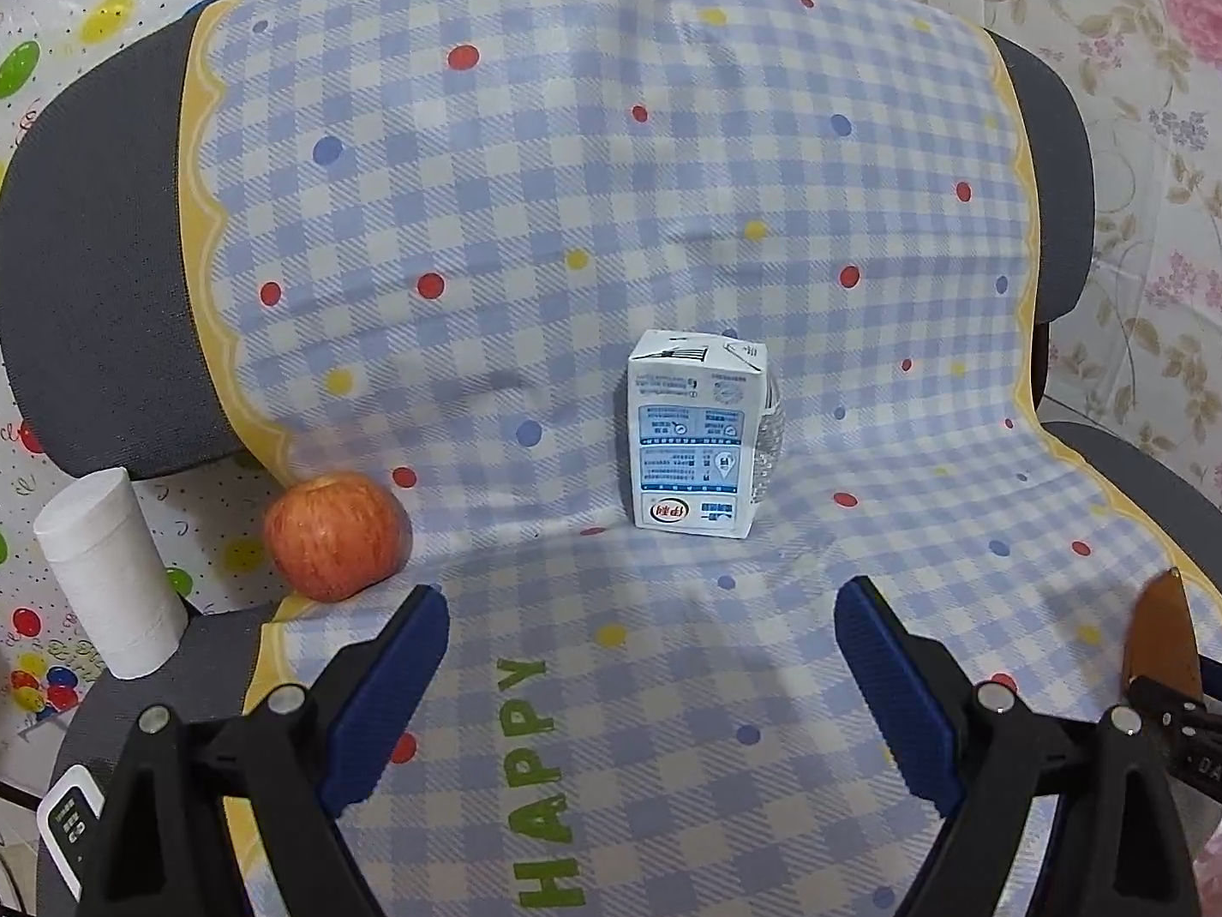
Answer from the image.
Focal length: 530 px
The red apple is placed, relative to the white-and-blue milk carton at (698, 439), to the left in this shot.
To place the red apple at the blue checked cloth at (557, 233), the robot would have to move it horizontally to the right in the image.
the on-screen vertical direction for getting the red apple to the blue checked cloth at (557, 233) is up
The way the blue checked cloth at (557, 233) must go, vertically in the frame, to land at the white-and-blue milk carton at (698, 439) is down.
